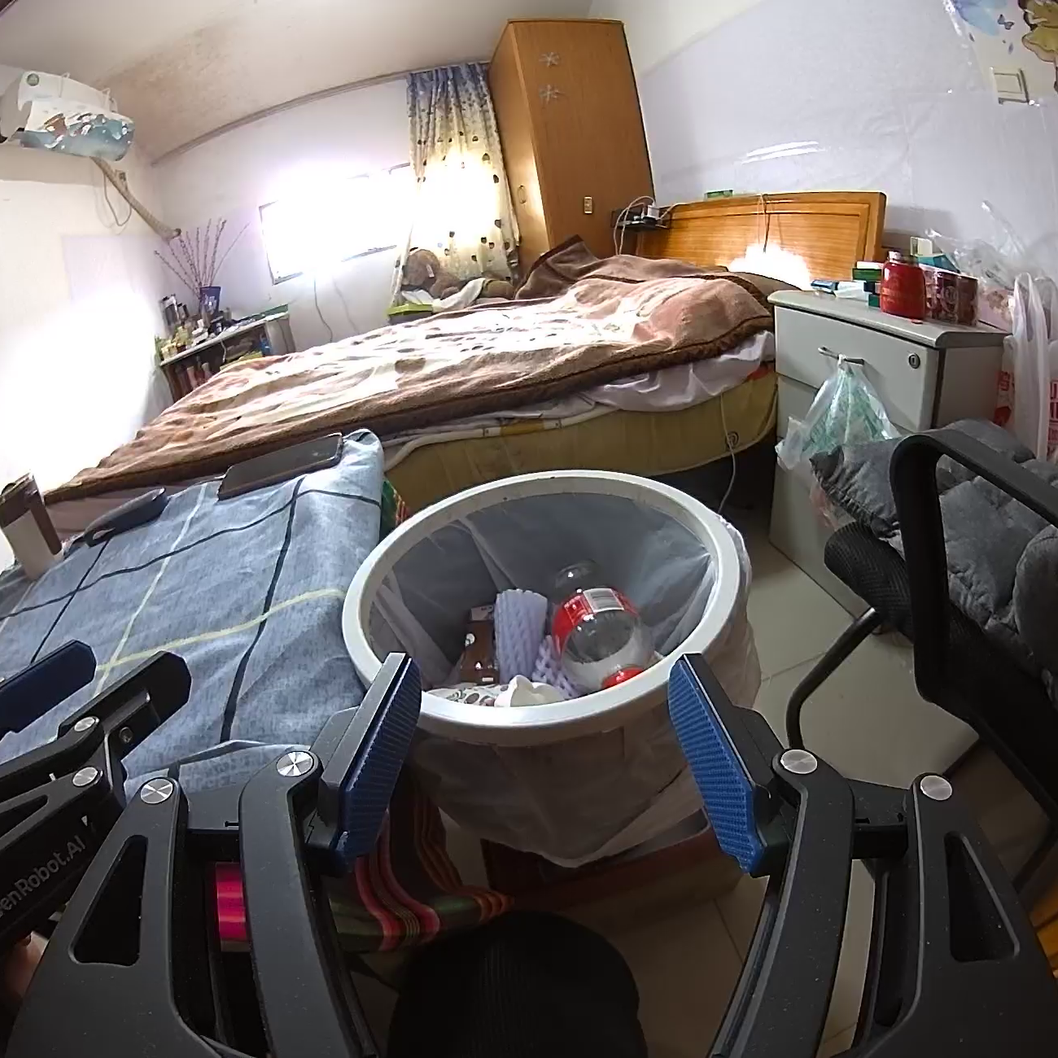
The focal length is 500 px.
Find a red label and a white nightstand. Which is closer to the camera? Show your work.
Red label: at (574, 614), depth ≈ 31.5 cm
White nightstand: at (877, 366), depth ≈ 61.7 cm
Compare the depths: 31.5 < 61.7
Closer to the camera: red label
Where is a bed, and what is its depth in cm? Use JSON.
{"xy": [470, 358], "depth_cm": 109.1}
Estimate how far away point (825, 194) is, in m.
0.910
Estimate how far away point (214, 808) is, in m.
0.064
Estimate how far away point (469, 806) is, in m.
0.247
